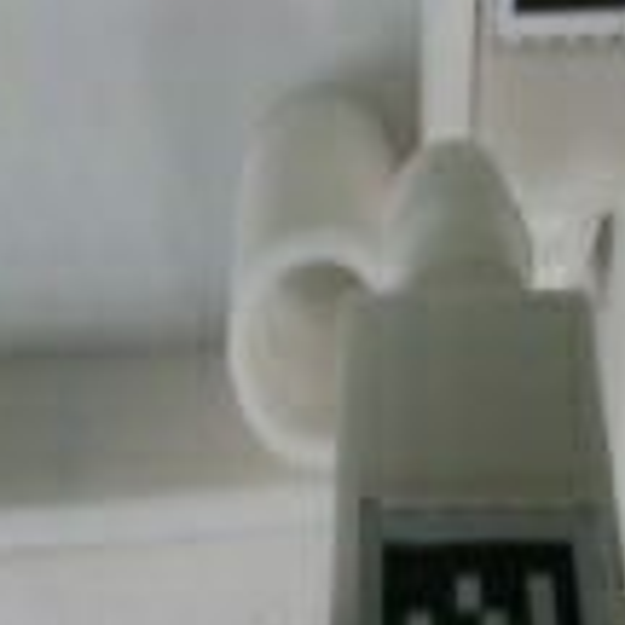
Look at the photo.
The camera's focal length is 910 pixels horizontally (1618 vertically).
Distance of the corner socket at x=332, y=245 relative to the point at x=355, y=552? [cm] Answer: 7.4
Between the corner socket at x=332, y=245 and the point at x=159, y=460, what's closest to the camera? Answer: corner socket at x=332, y=245
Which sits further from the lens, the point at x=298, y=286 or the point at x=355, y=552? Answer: point at x=298, y=286
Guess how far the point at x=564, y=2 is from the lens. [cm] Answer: 14.3
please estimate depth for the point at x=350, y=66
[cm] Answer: 17.4
